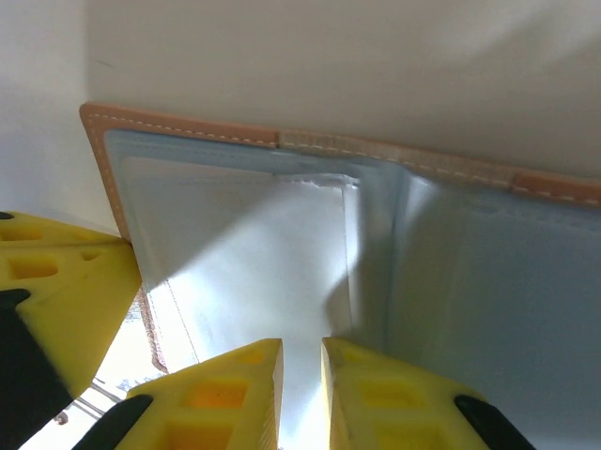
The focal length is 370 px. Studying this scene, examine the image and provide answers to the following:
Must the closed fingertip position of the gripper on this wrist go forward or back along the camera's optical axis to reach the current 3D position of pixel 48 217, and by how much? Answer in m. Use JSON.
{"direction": "forward", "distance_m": 0.040}

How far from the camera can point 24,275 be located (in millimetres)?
94

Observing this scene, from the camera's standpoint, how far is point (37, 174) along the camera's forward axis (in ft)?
0.406

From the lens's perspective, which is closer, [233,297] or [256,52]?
[256,52]

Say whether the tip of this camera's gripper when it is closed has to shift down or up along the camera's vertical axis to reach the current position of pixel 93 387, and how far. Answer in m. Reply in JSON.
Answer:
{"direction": "down", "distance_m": 0.057}

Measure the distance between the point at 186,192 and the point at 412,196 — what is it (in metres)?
0.054

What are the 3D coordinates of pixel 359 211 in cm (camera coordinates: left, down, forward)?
(-1.2, -0.3, 7.2)

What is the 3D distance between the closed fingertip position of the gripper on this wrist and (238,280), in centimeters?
2.6

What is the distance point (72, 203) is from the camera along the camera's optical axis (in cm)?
12.2

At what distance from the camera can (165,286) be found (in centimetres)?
11.6

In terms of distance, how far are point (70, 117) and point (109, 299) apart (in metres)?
0.052

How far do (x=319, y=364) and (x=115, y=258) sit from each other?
67 millimetres

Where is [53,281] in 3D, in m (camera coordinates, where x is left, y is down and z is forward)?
(0.060, 0.014, 0.090)

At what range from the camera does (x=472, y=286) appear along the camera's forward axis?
0.228 feet

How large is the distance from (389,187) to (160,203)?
0.061 m

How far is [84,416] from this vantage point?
0.775ft

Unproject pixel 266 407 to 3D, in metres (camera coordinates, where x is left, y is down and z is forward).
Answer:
(0.005, 0.031, 0.062)

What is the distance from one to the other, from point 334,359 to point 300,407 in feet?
0.160

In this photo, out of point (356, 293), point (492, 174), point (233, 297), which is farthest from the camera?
point (233, 297)

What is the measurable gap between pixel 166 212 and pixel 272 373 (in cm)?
5.1

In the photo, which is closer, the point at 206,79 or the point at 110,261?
the point at 206,79

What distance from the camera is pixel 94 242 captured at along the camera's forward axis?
0.110 m

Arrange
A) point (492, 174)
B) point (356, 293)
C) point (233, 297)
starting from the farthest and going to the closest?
point (233, 297) → point (356, 293) → point (492, 174)

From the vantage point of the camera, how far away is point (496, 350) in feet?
0.241

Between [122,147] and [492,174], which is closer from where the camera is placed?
[492,174]

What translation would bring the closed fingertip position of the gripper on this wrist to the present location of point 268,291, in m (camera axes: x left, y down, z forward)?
(0.009, -0.017, 0.001)

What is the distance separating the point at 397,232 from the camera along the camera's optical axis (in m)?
0.072
